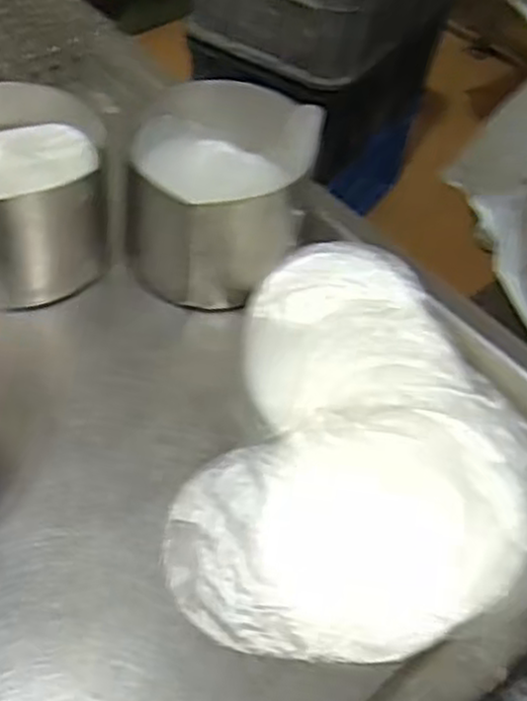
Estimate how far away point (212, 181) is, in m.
0.530
